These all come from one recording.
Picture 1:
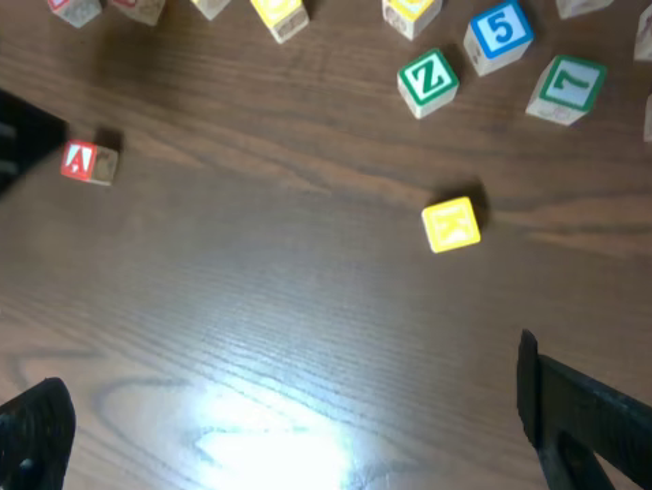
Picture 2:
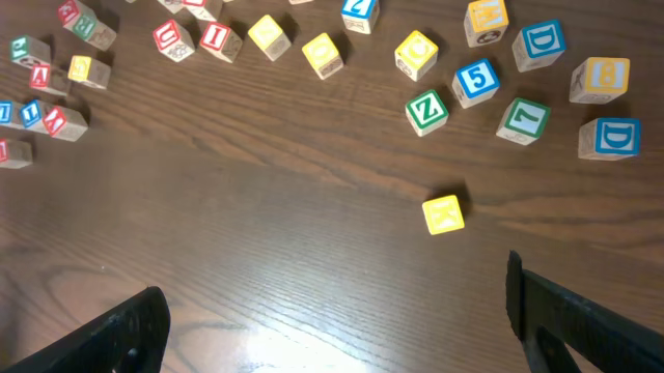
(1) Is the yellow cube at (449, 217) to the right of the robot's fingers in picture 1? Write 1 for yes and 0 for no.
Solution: 1
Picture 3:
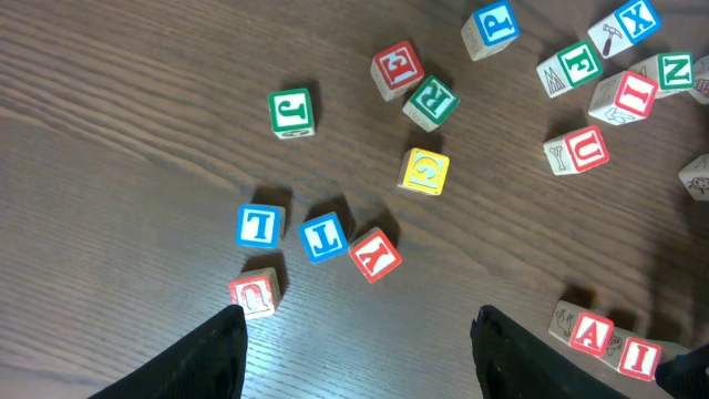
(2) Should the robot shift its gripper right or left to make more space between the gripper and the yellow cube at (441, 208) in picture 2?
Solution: left
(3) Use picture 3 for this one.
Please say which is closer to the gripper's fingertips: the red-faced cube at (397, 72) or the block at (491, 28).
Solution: the red-faced cube
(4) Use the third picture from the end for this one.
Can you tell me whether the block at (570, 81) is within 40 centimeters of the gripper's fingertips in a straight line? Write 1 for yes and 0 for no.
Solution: 1
